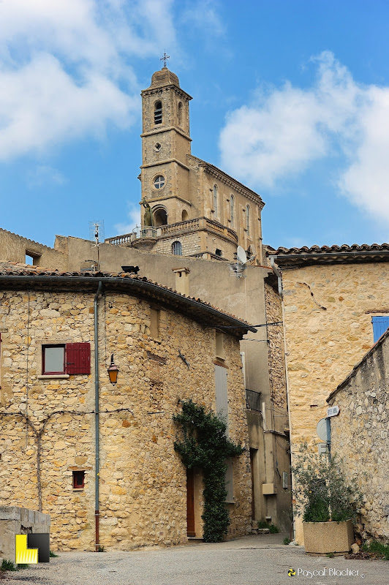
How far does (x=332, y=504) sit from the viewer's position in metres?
12.3

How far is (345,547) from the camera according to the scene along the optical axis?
11.8 meters

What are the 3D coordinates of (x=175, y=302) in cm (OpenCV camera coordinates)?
(-46, 24, 1972)

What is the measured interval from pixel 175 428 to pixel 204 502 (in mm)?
2477

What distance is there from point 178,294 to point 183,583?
33.6 ft

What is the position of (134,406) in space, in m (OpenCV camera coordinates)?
(-1.30, 2.49, 17.53)

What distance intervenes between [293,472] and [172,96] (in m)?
65.2

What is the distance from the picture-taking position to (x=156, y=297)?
61.7 ft

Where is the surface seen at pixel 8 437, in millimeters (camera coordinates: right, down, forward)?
(-3987, 3110, 17266)

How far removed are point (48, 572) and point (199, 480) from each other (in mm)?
10193

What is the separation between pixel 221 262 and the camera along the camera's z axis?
87.9 feet

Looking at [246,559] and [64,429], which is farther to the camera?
[64,429]

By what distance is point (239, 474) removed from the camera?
22766 mm

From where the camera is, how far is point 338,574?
9.64m

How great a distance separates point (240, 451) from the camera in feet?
72.0

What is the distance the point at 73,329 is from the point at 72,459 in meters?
2.82

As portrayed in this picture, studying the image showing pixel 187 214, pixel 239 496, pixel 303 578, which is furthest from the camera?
pixel 187 214

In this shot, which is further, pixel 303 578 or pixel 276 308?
pixel 276 308

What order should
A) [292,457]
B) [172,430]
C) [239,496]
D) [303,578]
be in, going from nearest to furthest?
[303,578]
[292,457]
[172,430]
[239,496]

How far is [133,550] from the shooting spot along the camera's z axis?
54.4 ft

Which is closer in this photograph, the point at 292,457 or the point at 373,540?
the point at 373,540

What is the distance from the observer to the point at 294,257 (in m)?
16.7

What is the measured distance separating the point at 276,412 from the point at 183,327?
257 inches
